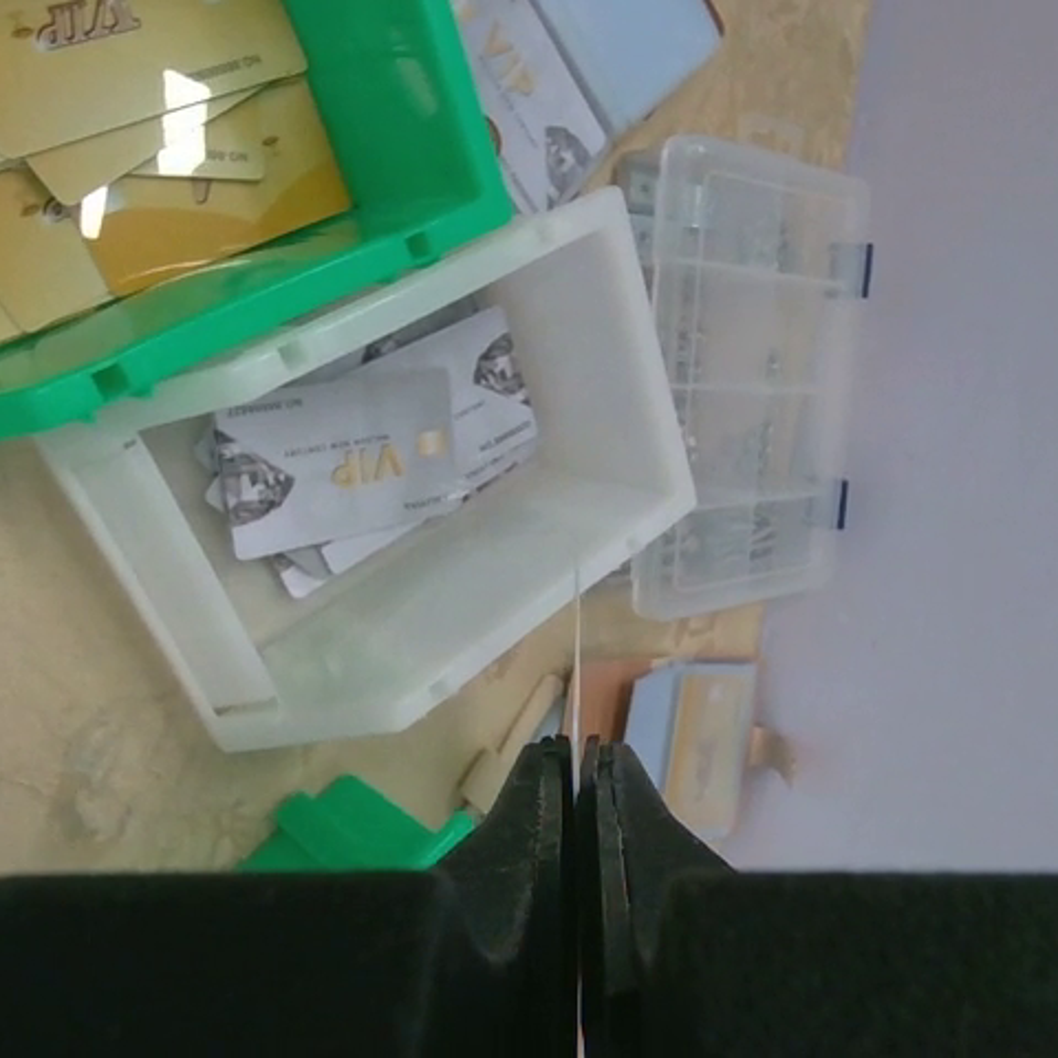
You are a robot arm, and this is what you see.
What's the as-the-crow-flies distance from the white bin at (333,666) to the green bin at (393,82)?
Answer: Approximately 17.7cm
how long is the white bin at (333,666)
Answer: Approximately 18.5cm
